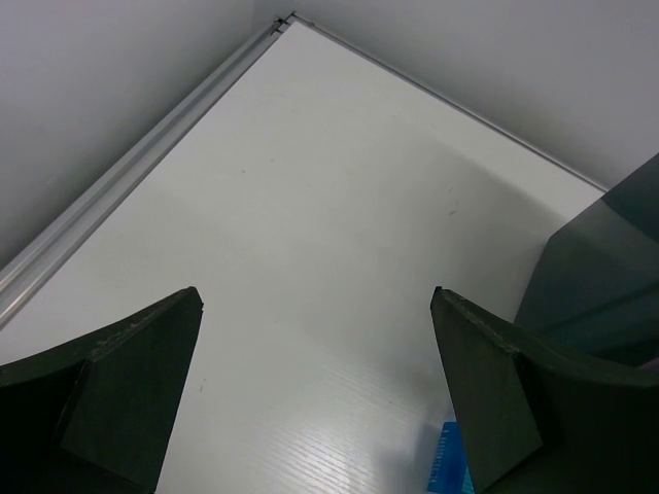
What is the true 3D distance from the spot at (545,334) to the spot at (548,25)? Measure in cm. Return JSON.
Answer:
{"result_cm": 46.2}
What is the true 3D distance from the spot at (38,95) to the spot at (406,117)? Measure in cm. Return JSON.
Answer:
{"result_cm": 46.5}
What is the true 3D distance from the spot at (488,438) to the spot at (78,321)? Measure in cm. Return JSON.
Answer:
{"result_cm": 37.3}
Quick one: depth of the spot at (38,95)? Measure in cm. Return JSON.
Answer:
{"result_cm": 39.9}
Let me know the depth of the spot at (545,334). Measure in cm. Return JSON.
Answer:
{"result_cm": 40.7}
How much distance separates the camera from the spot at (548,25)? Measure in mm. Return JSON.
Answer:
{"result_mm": 585}
